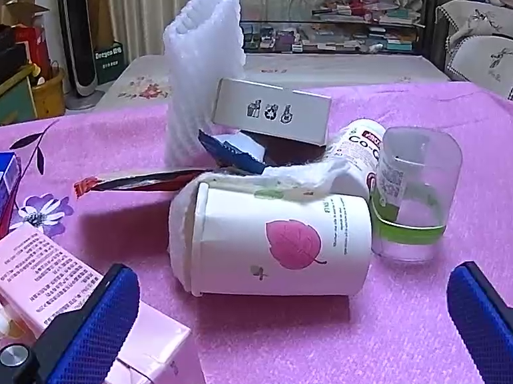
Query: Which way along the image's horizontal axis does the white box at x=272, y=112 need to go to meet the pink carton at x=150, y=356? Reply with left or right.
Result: Left
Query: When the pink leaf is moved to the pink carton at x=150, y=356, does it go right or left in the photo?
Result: Left
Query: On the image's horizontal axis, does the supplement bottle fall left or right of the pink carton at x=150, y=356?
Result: Right
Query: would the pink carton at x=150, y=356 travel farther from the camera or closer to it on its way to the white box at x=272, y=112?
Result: Farther
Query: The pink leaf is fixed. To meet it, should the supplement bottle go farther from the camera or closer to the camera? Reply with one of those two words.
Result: Closer
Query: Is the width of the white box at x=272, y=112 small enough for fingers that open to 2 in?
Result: Yes
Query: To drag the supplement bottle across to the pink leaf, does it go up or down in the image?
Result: Down
